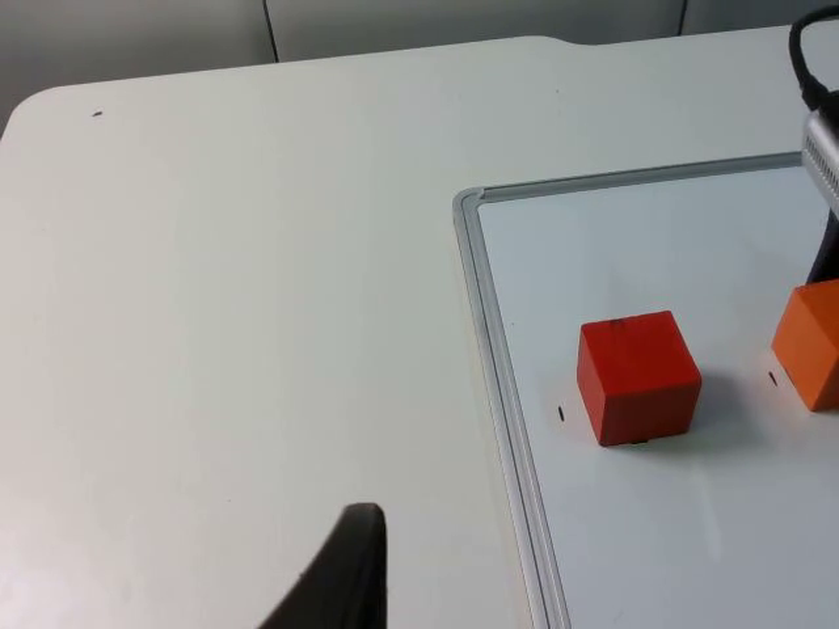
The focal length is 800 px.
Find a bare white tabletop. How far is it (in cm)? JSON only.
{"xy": [236, 328], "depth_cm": 52.6}
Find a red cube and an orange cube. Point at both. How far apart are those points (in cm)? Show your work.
Red cube: at (637, 379), depth ≈ 41.0 cm
Orange cube: at (810, 343), depth ≈ 44.2 cm
Offset in the image plane ≈ 10.4 cm
Depth offset = 44.2 - 41.0 = 3.2 cm
Total distance = sqrt(offset in the image plane^2 + depth offset^2) = sqrt(10.4^2 + 3.2^2) = 10.9 cm
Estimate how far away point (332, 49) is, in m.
0.79
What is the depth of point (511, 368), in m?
0.49
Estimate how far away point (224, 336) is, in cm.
52.2
